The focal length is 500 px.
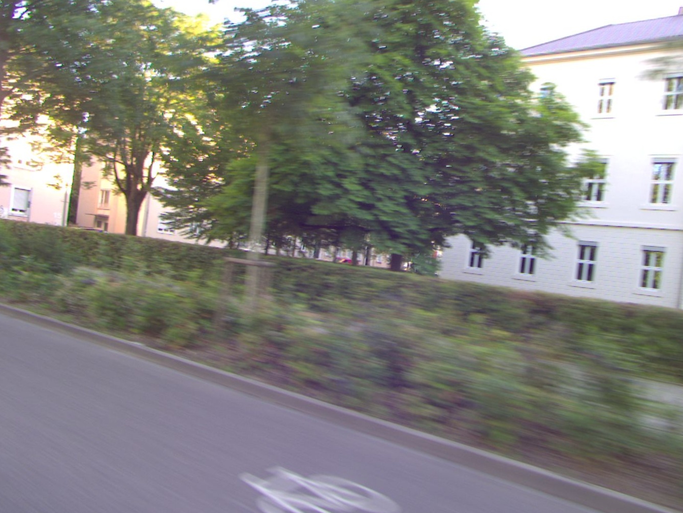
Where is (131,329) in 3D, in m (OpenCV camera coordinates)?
(-3.28, 1.11, 8.27)

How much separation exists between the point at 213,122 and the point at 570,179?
1177 centimetres

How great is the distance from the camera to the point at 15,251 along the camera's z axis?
1273 cm

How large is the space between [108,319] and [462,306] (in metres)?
6.88

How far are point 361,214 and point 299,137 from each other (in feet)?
25.9

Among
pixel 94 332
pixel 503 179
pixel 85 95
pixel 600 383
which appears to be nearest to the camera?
pixel 600 383

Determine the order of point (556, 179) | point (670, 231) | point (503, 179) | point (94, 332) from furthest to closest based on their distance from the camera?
1. point (670, 231)
2. point (556, 179)
3. point (503, 179)
4. point (94, 332)

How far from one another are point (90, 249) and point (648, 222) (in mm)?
24036

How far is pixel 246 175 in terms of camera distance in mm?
16171

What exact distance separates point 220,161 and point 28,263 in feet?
39.9

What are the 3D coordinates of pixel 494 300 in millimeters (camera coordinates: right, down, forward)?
(3327, 913, 10533)

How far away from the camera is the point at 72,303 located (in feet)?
30.0

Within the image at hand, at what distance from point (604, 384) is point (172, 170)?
65.7ft

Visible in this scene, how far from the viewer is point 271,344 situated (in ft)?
26.0

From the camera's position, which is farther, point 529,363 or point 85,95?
point 85,95

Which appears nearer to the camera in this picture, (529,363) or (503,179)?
(529,363)

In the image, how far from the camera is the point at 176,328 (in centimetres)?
734

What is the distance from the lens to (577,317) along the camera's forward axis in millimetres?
9435

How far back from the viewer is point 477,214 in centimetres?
1544

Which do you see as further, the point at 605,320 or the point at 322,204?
the point at 322,204

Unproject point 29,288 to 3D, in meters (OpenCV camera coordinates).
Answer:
(-5.61, 0.56, 9.73)

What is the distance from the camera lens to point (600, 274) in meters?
23.7

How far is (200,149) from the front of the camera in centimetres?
2174
